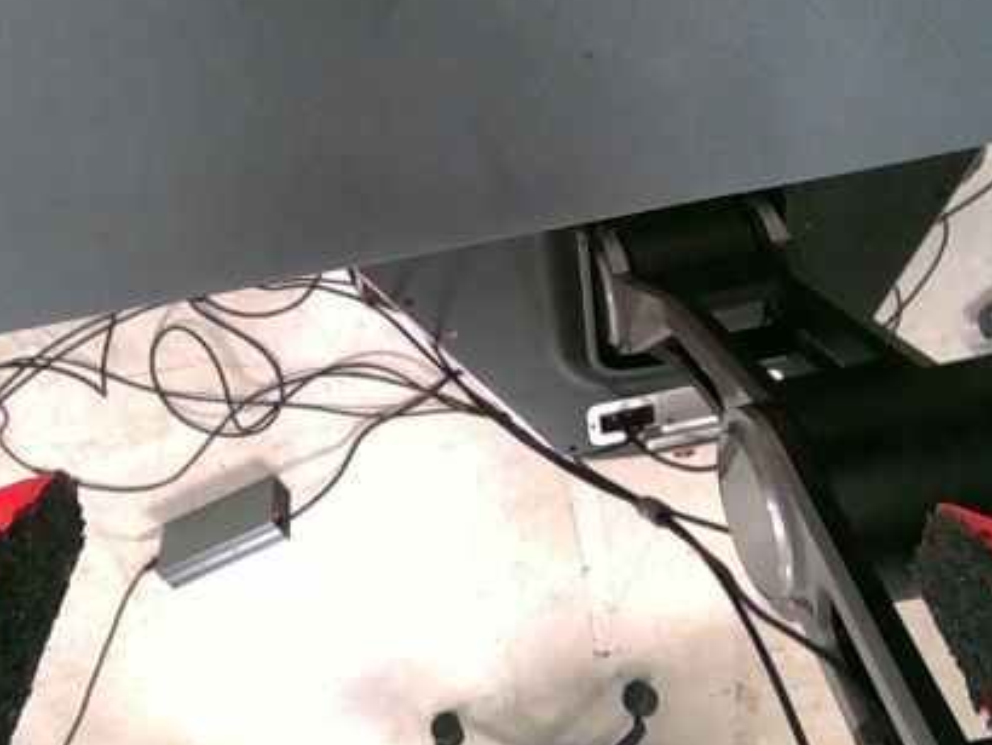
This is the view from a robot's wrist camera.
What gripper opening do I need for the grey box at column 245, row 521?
94 millimetres.

